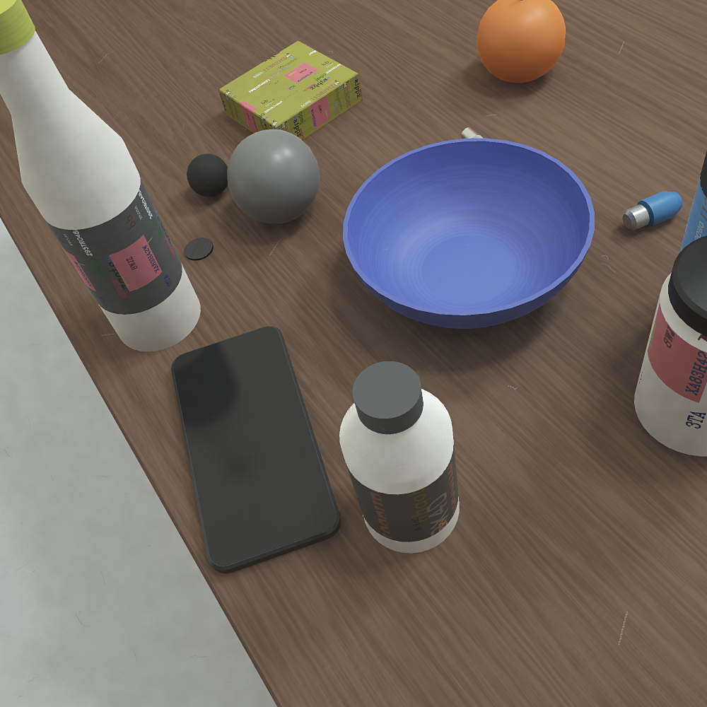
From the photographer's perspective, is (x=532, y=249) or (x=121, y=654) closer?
(x=532, y=249)

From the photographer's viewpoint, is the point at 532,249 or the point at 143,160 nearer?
the point at 532,249

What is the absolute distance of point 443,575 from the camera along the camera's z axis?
40.4 centimetres

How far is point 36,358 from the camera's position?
139.3 cm

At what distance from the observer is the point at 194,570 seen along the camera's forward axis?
1.11m

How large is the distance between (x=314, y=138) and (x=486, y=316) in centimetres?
27.1

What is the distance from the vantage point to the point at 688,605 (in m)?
0.38

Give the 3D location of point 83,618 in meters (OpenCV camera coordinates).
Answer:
(-0.377, 0.370, 1.088)

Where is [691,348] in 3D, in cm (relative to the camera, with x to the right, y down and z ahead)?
(15.5, -0.2, 35.6)

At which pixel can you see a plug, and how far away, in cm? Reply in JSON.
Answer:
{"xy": [652, 210], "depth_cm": 51.2}

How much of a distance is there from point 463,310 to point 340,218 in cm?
13.1

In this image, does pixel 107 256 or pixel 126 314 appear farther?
pixel 126 314

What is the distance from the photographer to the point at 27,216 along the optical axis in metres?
0.63

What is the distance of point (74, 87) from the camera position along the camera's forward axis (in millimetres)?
737

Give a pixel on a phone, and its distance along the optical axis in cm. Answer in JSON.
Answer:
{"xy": [252, 451], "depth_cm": 45.7}

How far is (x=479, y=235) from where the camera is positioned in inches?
21.23

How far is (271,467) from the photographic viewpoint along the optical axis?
0.45m

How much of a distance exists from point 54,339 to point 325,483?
1116 millimetres

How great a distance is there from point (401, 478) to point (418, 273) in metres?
0.21
